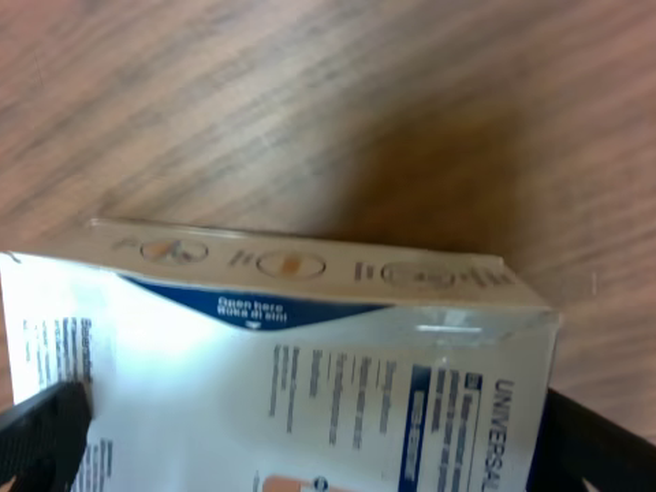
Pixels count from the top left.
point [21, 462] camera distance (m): 0.070
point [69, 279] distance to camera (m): 0.081
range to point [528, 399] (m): 0.079
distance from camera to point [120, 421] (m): 0.085
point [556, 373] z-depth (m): 0.124
